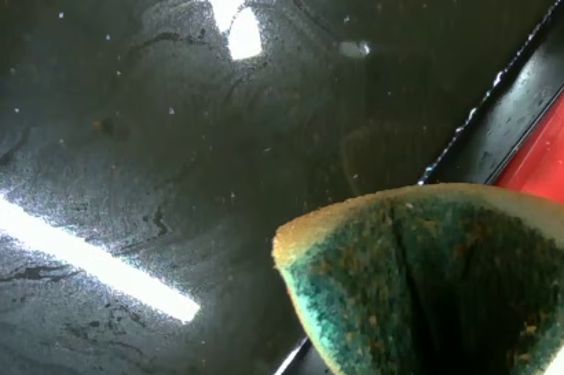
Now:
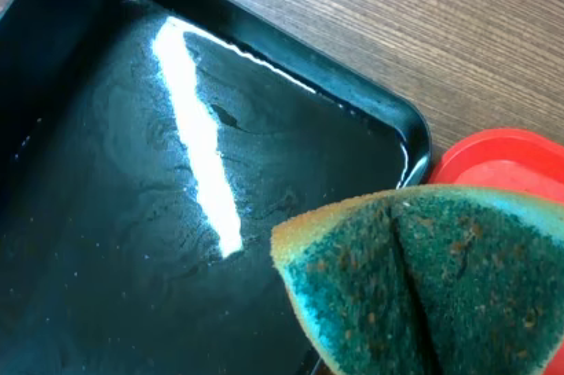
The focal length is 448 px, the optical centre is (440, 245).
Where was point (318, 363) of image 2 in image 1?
hidden
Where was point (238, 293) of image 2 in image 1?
[251, 164]
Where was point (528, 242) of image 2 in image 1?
moved
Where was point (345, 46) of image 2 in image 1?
out of view
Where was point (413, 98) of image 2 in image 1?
out of view
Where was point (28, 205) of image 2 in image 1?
out of view
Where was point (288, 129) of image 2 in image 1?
out of view
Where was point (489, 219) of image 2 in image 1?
moved
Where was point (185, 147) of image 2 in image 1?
out of view
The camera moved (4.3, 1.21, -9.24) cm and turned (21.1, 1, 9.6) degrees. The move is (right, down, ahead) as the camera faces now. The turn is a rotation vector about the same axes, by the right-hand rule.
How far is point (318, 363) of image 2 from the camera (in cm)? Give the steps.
Same point in image 1: hidden, so can't triangulate
Estimated depth ≈ 23.2 cm
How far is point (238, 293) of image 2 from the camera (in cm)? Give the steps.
Same point in image 1: (251, 164)
Lens distortion: small
With the camera's turn undone = (251, 164) rotated by (-21.1, -1, -9.6) degrees = (242, 365)
Parallax in y = 365 - 293 = 72 px
Pixels from centre = 365 - 245 = 120 px
Depth = (focal length · move down - pixels from centre · move ahead) / parallax = (448 · 1.21 - 120 · (-9.24)) / 72 = (542.08 - (-1108.8)) / 72 = 1650.88 / 72 = 22.9 cm
